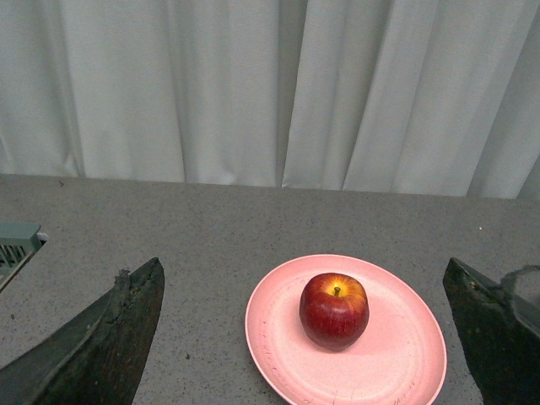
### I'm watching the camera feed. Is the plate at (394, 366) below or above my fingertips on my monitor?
below

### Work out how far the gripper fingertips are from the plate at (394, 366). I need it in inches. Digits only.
13.3

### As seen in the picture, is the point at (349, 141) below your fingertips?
no

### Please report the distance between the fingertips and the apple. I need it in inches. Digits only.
10.6

